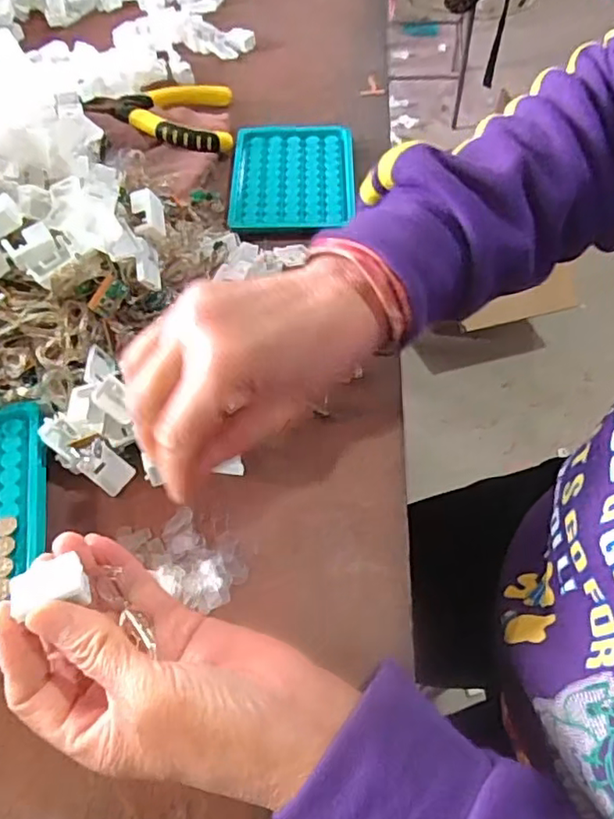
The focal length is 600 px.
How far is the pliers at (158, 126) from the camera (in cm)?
51.6
